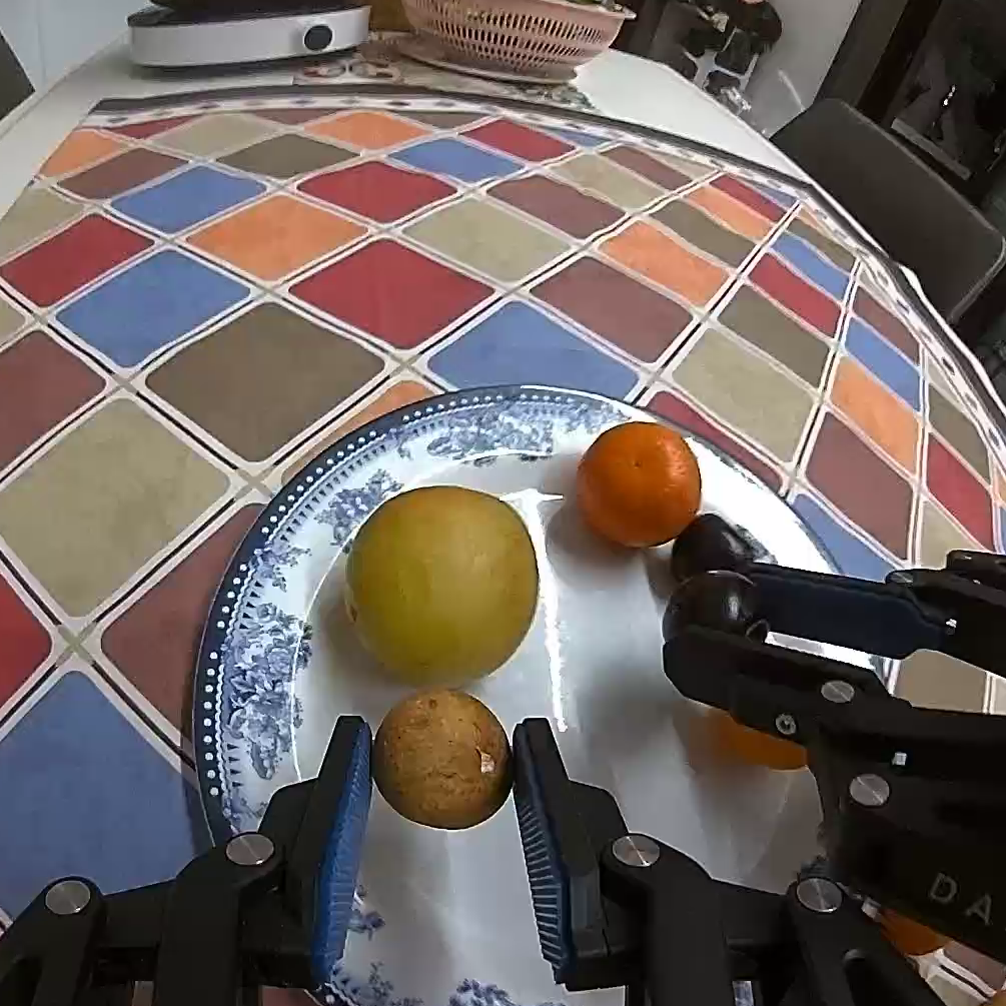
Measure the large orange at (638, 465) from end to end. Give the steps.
True size ~ 3.8 cm
Edges: (638, 421), (638, 546)
Size in the image = 546 - 421 = 125 px
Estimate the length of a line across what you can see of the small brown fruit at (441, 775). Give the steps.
True size ~ 2.6 cm
Edges: (441, 690), (441, 827)
Size in the image = 827 - 690 = 137 px
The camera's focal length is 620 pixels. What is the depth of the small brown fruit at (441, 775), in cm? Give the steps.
Depth = focal length * true size / size in the image = 620 * 2.6 / 137 = 11.8 cm
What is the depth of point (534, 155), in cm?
34.8
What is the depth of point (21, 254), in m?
0.233
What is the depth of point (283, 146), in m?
0.309
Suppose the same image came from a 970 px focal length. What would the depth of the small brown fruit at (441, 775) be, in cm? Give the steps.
Depth = focal length * true size / size in the image = 970 * 2.6 / 137 = 18.4 cm
